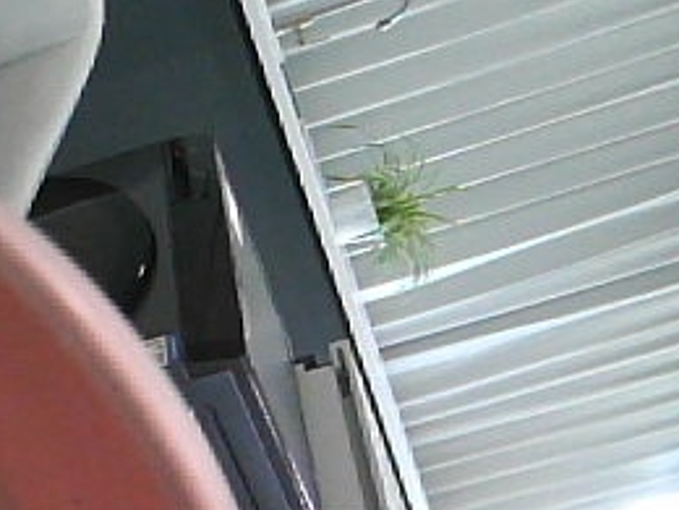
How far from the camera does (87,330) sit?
10.7cm

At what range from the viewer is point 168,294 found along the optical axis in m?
1.988

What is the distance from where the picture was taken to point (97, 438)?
14.3cm

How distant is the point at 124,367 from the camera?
10.7 centimetres

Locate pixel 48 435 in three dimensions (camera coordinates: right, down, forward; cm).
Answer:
(-3.4, 2.1, 14.9)

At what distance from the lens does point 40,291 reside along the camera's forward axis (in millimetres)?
107

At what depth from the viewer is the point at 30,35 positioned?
1.057 m

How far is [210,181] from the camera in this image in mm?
2267

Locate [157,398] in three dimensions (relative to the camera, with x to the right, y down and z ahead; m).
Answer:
(-0.016, 0.012, 0.110)

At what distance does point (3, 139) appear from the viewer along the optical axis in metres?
1.040

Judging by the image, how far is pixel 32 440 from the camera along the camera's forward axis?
0.498 ft

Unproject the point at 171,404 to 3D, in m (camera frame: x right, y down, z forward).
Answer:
(-0.015, 0.013, 0.114)
